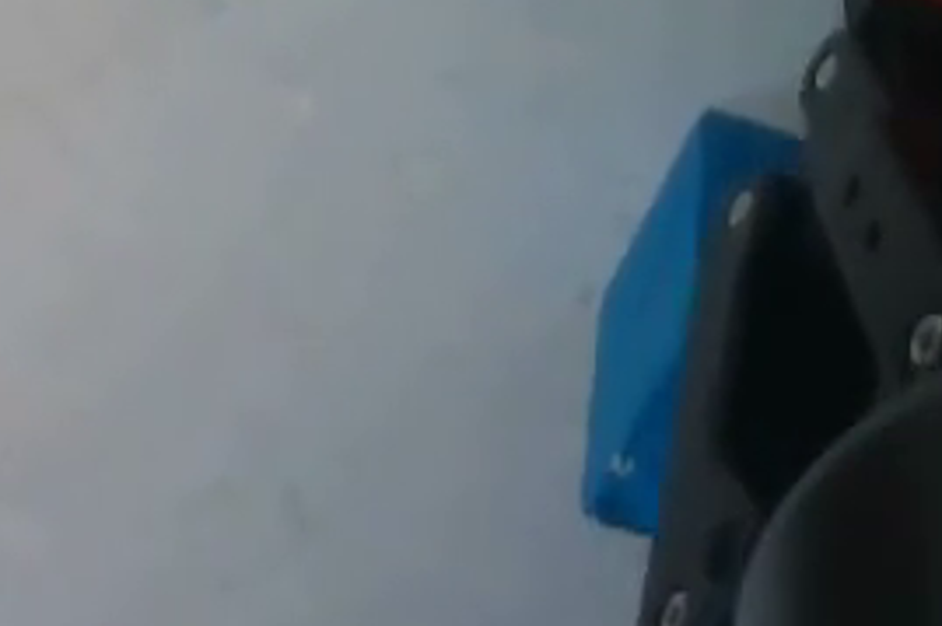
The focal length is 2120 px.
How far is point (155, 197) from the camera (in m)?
0.360
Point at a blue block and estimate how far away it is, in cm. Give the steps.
Pixel: (625, 484)
Opposite edges: (589, 513), (744, 119)
Size in pixels = √((744 - 589)² + (513 - 119)²) = 423 px
Real size ≈ 6.7 cm
Depth = focal length × real size / size in pixels = 2120 × 6.7 / 423 = 33.6 cm
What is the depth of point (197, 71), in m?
0.343
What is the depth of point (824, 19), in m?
0.336
